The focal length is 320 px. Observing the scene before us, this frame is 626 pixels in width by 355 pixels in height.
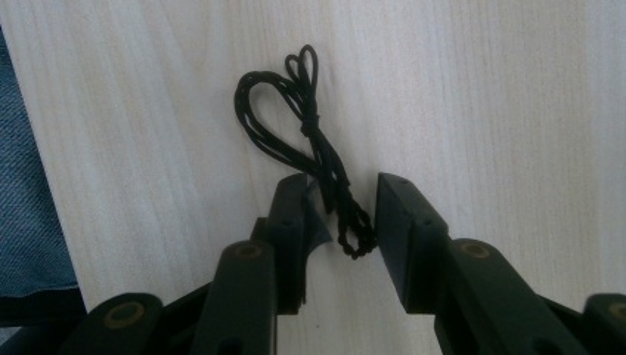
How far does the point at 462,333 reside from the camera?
64 mm

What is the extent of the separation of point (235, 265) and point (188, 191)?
66mm

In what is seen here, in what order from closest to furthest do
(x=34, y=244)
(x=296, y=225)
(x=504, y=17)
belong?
(x=296, y=225)
(x=504, y=17)
(x=34, y=244)

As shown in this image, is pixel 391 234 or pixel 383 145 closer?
pixel 391 234

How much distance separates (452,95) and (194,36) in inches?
3.68

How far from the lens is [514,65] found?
4.44 inches

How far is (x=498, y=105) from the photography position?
4.54 inches

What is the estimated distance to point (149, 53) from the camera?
0.112m

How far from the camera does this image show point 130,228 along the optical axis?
0.123 metres

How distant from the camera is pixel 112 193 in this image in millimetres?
121

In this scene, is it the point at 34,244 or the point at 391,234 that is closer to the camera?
the point at 391,234

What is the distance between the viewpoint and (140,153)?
118 millimetres

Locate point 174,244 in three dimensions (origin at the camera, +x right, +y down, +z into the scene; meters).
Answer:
(-0.053, 0.026, 0.125)

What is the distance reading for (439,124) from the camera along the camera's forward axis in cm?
11.7

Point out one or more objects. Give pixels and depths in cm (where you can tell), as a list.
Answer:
- desk [480,111]: 11.6 cm
- limp black cord [315,139]

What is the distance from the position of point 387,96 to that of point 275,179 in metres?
0.051

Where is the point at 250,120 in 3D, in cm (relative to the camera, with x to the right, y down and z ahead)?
(-2.2, -2.0, 11.2)

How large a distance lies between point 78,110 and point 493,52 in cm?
15.0
